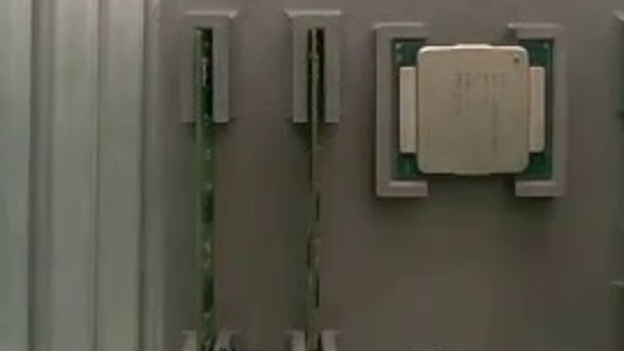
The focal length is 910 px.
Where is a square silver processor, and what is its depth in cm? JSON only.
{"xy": [474, 86], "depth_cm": 30.4}
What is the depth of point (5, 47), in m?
0.322
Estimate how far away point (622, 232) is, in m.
0.322
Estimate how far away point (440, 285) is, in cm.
31.9
